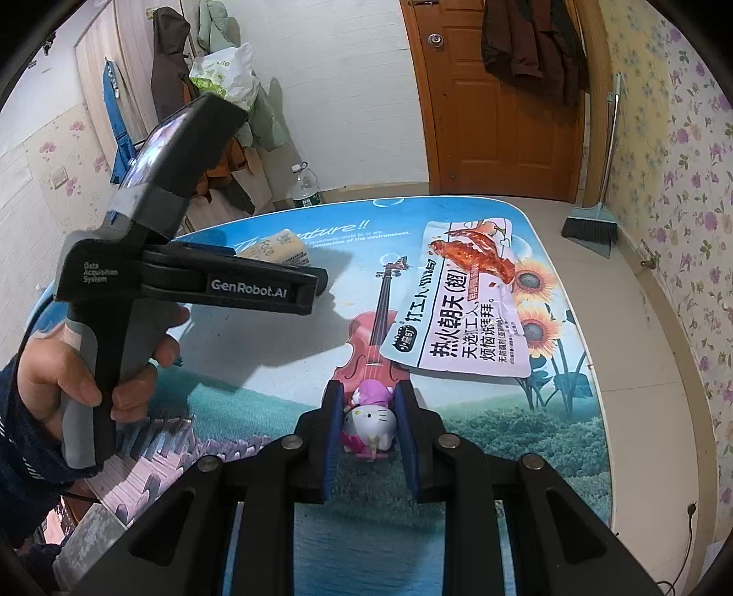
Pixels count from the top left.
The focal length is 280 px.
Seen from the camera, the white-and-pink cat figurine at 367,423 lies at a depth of 4 in.
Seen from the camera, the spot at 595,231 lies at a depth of 36 in.
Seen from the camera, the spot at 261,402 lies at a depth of 5 in.
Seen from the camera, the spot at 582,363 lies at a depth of 5 in.
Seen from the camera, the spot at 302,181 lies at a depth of 57 in.
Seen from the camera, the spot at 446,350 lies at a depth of 5 in.
